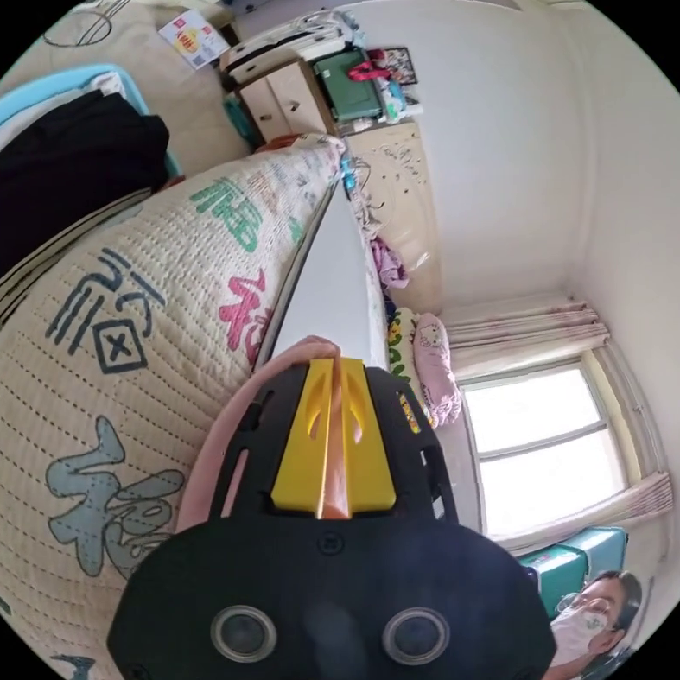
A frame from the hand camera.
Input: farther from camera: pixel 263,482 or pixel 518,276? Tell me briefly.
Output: Probably pixel 518,276.
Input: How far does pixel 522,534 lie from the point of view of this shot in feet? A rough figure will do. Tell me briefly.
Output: About 3 feet from the camera.
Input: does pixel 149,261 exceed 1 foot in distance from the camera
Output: No
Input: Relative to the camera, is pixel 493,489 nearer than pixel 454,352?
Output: Yes
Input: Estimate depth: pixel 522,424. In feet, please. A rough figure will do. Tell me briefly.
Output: About 6 feet.
